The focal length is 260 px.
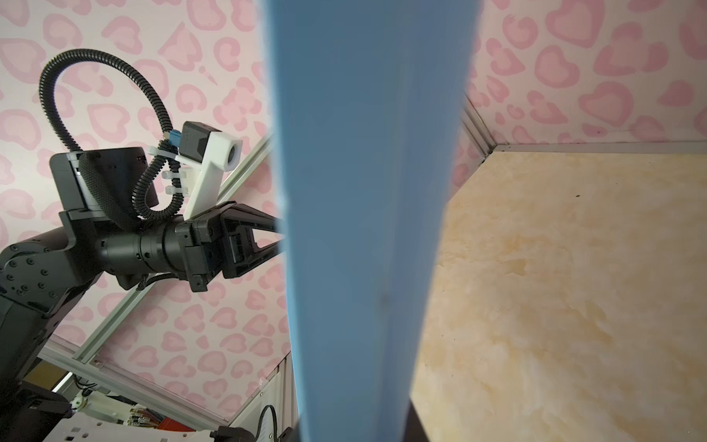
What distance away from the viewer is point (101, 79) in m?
0.52

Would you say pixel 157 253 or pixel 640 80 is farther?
pixel 640 80

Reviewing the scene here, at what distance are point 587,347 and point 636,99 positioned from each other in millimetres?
329

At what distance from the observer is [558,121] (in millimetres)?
487

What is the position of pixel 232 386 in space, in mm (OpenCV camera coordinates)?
(-332, 424, 721)

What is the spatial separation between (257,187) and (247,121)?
136 millimetres

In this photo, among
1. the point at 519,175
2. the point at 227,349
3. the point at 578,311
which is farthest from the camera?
the point at 227,349

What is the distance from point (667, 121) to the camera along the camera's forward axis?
0.35 metres

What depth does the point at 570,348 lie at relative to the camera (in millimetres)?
279

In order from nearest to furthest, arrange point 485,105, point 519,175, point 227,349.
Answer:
point 519,175, point 485,105, point 227,349

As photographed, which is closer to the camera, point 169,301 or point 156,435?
point 156,435

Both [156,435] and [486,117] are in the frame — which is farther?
[486,117]

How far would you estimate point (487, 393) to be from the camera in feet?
1.03

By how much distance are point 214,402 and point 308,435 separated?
87.4 centimetres

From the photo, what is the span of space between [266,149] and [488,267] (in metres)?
0.49

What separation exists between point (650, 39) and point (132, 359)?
3.571 ft

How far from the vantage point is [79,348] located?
0.59 metres

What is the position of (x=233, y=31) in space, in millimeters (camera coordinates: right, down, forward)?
(-244, -362, 546)

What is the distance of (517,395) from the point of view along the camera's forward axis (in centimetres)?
28.8

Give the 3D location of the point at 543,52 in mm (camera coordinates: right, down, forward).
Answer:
(301, -250, 418)

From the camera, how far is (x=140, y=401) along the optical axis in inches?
25.94

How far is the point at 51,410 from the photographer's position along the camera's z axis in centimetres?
34.4

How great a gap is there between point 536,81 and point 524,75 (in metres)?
0.02
